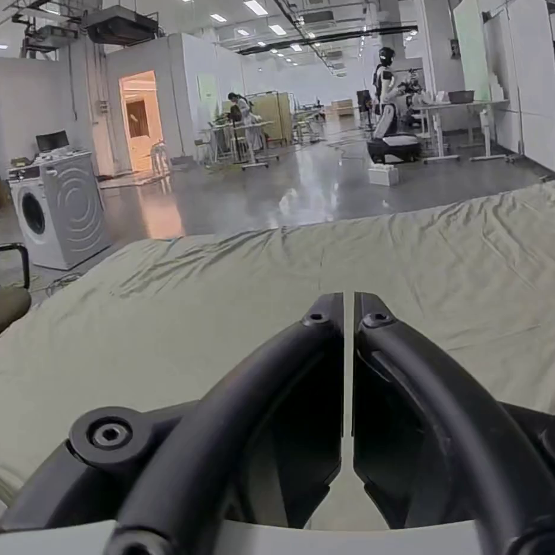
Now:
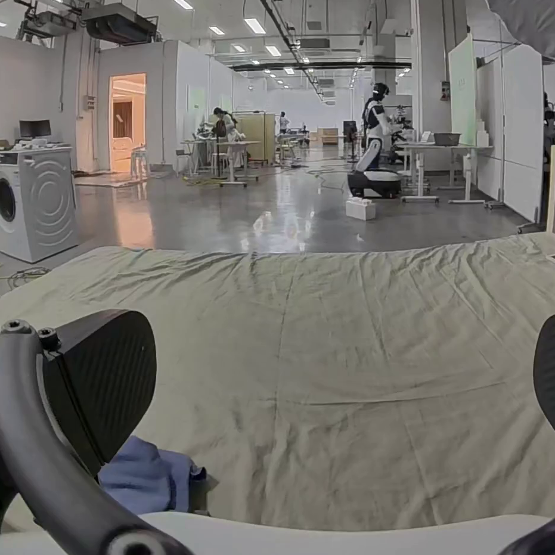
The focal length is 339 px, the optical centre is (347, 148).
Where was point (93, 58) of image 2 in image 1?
[99, 63]
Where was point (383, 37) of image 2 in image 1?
[385, 2]
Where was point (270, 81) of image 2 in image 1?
[278, 61]
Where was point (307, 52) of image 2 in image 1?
[311, 26]
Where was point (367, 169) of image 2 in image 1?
[385, 135]
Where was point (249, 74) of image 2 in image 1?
[256, 56]
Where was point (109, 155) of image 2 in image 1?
[129, 155]
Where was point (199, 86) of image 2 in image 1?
[208, 75]
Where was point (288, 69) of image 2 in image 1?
[295, 46]
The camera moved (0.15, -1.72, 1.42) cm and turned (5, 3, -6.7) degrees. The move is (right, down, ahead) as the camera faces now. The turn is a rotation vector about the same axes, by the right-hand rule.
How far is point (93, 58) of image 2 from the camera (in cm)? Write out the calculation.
Same point in image 1: (99, 63)
Lens distortion: too large to triangulate
Depth by eye ≈ 621.1 cm
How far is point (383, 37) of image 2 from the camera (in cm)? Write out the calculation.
Same point in image 1: (385, 2)
Lens distortion: too large to triangulate
Depth by eye ≈ 789.7 cm
